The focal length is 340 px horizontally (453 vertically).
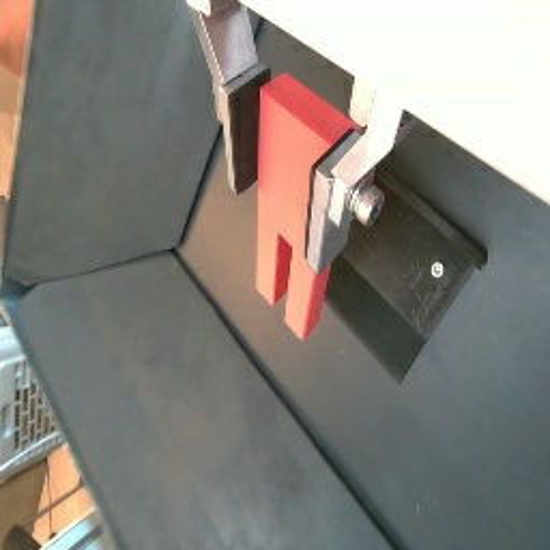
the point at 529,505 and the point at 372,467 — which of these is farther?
the point at 372,467

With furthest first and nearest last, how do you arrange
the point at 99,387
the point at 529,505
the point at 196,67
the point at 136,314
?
1. the point at 136,314
2. the point at 99,387
3. the point at 196,67
4. the point at 529,505

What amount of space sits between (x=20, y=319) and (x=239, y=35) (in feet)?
1.52

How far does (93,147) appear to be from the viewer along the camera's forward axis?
0.40 meters

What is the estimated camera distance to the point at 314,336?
36.9 centimetres

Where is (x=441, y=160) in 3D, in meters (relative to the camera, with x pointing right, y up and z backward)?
(0.149, 0.074, -0.288)

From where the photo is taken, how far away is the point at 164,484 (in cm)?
36.5

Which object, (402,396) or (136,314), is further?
(136,314)

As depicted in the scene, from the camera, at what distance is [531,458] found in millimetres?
273

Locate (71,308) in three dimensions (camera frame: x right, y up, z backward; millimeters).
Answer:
(-265, -34, -448)

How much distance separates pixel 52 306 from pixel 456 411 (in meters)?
0.49

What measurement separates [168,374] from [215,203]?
171mm

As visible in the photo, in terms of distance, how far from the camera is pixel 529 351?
0.876 feet

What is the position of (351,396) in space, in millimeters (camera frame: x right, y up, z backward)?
(87, -96, -353)

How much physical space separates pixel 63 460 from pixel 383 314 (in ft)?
9.38

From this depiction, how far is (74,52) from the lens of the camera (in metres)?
0.36

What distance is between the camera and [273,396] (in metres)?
0.39

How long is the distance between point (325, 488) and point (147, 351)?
0.802 ft

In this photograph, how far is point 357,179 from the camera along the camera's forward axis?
0.10 metres

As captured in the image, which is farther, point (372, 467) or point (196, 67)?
point (196, 67)

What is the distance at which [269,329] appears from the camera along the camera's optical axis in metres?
0.40

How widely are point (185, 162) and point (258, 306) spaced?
0.16 meters

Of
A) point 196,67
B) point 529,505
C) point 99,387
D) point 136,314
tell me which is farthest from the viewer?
point 136,314
